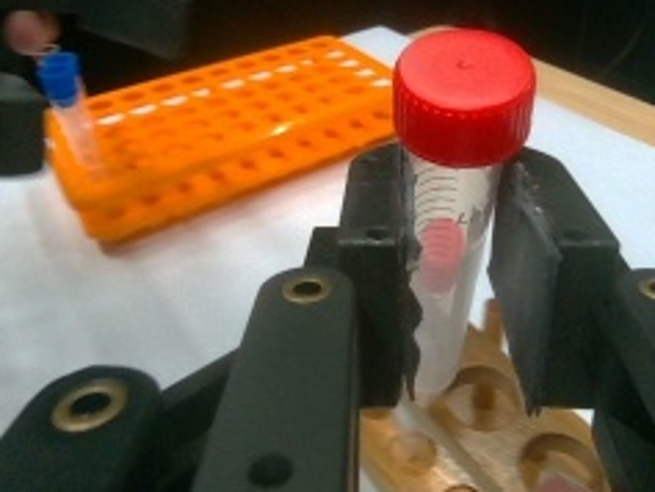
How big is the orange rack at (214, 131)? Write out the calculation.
True span: about 24.0 cm
Edge pixels: (62, 187), (382, 64)
Span in the image = sqrt((382 - 62)^2 + (187 - 64)^2) = 343 px
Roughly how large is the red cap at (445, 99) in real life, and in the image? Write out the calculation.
True span: about 1.7 cm
Edge pixels: (393, 99), (532, 99)
Span in the image = 532 - 393 = 139 px
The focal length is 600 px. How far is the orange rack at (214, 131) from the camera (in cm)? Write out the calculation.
Distance = focal length * true span / span in the image = 600 * 24.0 / 343 = 42.0 cm
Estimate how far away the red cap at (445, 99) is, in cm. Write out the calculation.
Distance = focal length * true span / span in the image = 600 * 1.7 / 139 = 7.3 cm
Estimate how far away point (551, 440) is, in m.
0.169
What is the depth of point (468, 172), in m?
0.079
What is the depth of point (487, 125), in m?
0.071
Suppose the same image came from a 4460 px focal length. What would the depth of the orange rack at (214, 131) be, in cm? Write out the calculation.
Distance = focal length * true span / span in the image = 4460 * 24.0 / 343 = 312.1 cm
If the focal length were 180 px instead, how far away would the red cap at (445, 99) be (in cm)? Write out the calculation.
Distance = focal length * true span / span in the image = 180 * 1.7 / 139 = 2.2 cm
